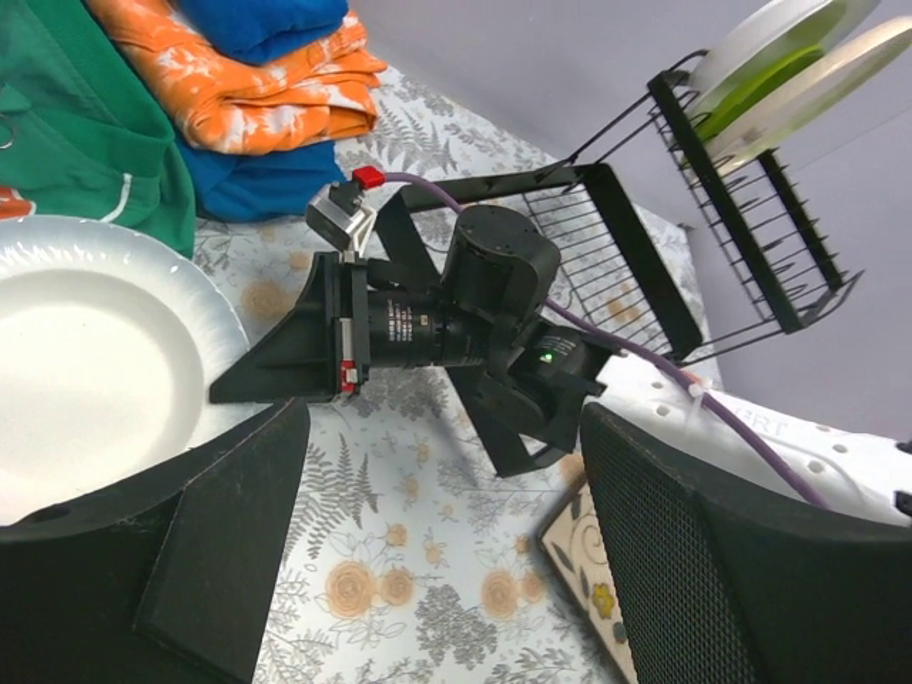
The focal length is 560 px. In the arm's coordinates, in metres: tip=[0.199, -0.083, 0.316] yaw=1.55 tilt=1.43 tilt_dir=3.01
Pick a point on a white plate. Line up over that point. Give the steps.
White plate: pixel (118, 334)
Spot straight below the gripper: (159, 552)
Gap right in the picture ≈ -0.061 m
Gap up in the picture ≈ 0.137 m
Picture right, in the arm's axes = (cos(yaw), sin(yaw)) = (cos(1.55), sin(1.55)) = (0.021, 1.000)
Picture up, in the arm's axes = (-sin(yaw), cos(yaw)) = (-1.000, 0.021)
Move = gap right × picture right + gap up × picture up = -0.061 × (0.021, 1.000) + 0.137 × (-1.000, 0.021) = (-0.138, -0.058) m
Target = tip + move = (0.199, -0.083) + (-0.138, -0.058) = (0.061, -0.141) m
Length of the move = √((-0.138)² + (-0.058)²) = 0.150 m
Lined up already (within 0.02 m)? 0.150 ≥ 0.02, so no
